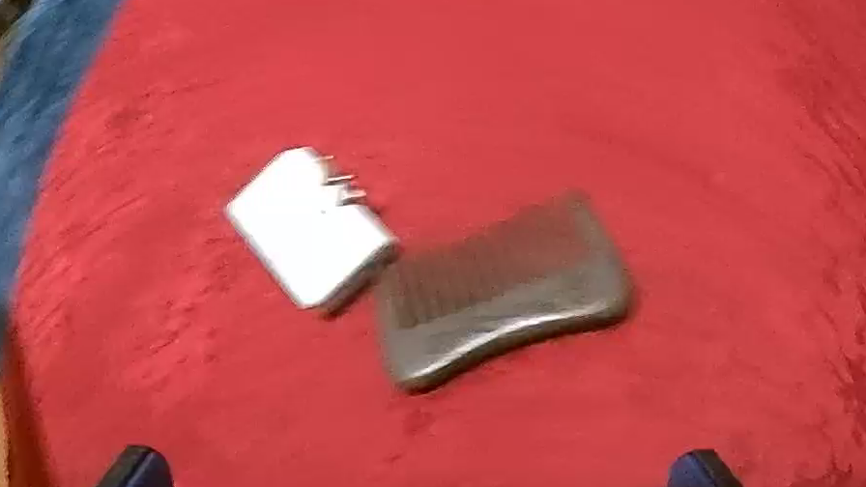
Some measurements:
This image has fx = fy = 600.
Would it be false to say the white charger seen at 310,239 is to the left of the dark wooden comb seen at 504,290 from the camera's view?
no

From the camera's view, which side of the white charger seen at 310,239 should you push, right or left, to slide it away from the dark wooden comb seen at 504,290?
right

